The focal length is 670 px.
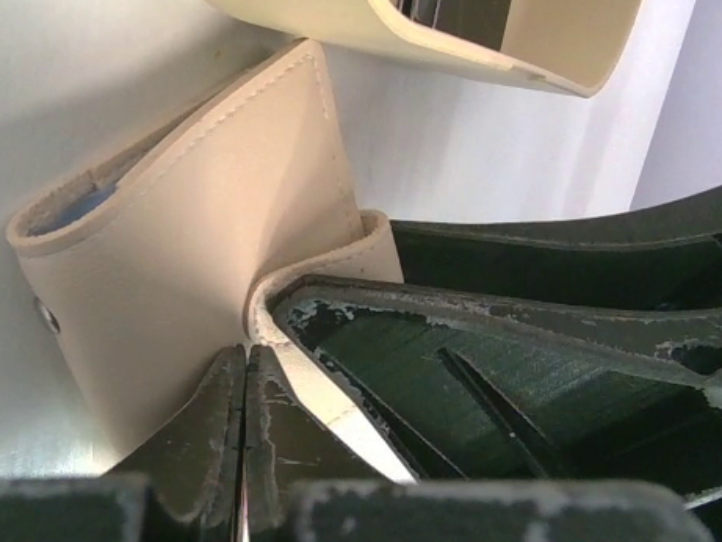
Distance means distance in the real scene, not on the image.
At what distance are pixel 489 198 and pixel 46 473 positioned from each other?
0.675 ft

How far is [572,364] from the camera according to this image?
0.452 ft

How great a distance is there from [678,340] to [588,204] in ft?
1.080

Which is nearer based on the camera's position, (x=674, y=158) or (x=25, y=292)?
(x=25, y=292)

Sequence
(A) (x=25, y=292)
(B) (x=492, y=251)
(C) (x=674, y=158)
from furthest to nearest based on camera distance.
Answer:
(C) (x=674, y=158) → (B) (x=492, y=251) → (A) (x=25, y=292)

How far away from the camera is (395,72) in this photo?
18.0 cm

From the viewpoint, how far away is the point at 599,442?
0.147m

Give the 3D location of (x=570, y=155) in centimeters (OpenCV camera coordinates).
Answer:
(10.7, -6.0, 37.3)

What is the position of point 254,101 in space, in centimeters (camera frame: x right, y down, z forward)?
(-2.0, -3.1, 12.2)

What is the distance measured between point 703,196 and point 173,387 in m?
0.140

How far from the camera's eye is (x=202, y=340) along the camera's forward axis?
0.422ft

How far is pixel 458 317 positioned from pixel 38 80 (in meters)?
0.088

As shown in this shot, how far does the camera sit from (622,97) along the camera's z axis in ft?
1.459

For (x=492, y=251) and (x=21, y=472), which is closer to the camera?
(x=21, y=472)

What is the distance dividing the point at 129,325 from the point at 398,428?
66mm

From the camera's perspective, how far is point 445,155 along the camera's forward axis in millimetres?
226

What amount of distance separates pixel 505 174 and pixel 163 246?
19.9 cm

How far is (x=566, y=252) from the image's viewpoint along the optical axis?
0.553 feet

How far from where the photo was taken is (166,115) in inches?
4.43

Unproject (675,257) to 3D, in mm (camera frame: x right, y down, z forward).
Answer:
(71, -3, 168)

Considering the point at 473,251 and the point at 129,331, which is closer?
the point at 129,331

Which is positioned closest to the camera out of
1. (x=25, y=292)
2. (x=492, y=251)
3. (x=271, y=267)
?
(x=25, y=292)

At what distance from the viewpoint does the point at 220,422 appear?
0.317ft
